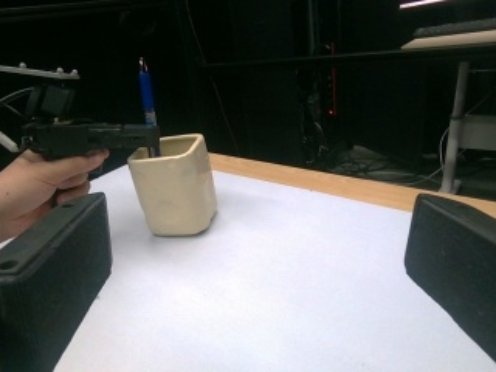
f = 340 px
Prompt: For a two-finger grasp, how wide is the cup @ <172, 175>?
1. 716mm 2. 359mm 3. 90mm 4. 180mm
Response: 3

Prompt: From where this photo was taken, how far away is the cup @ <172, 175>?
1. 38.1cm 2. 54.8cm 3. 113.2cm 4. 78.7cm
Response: 1

